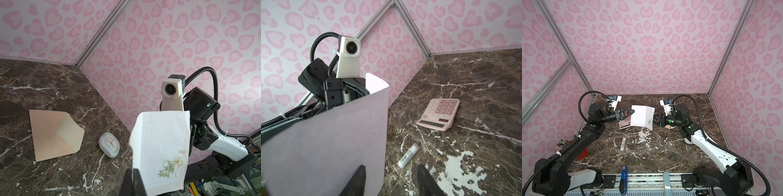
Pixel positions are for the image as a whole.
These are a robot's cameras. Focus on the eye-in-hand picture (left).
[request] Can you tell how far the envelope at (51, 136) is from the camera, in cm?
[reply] Depth: 37.7 centimeters.
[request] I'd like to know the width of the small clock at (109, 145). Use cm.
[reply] Around 10.5 centimeters, I'd say.
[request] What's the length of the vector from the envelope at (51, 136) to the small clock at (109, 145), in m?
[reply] Best guess: 0.220 meters.
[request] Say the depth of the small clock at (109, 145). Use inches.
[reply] I'd say 20.3 inches.
